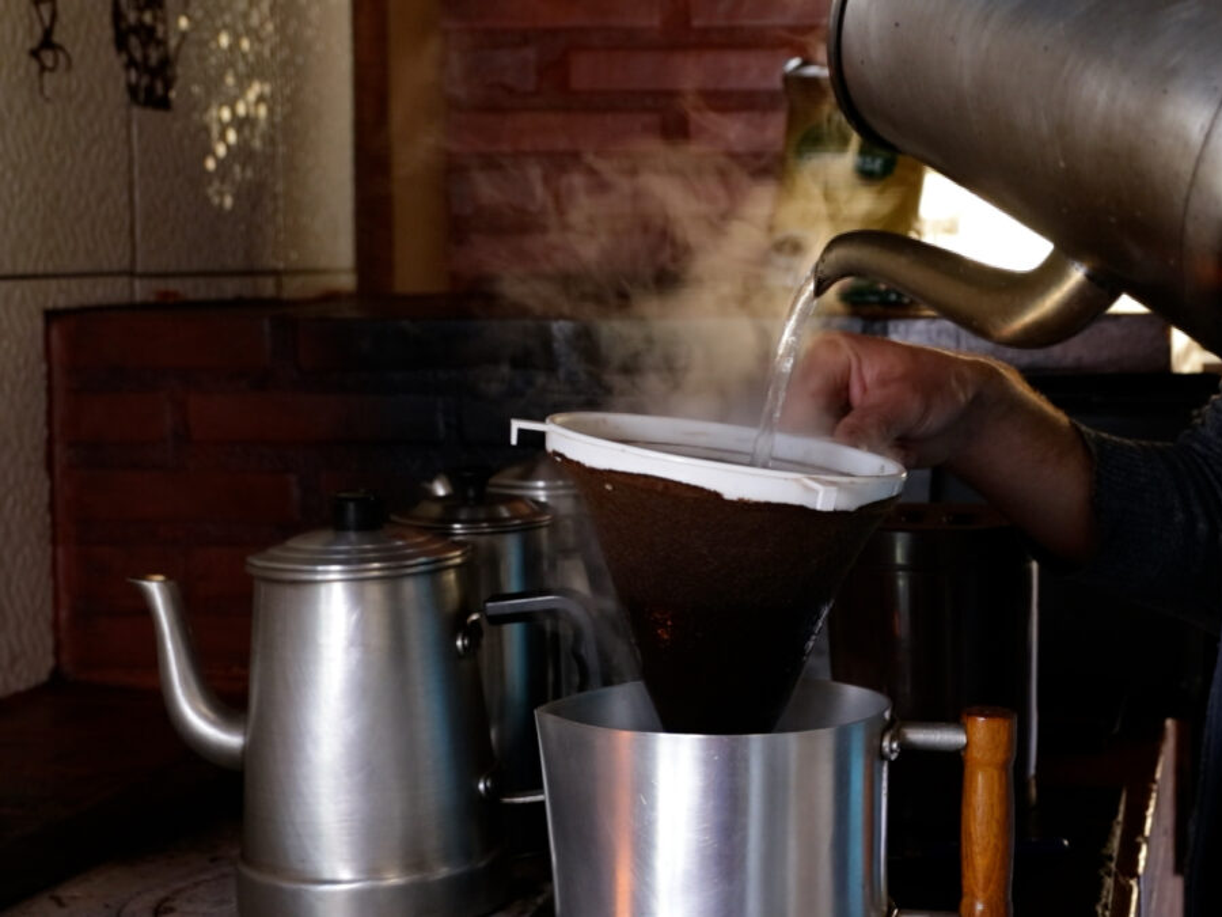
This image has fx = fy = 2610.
the coffee pot lid at pixel x=356, y=546 or the coffee filter holder larger	the coffee filter holder
longest extent of the red brick at pixel x=311, y=416	0.2m
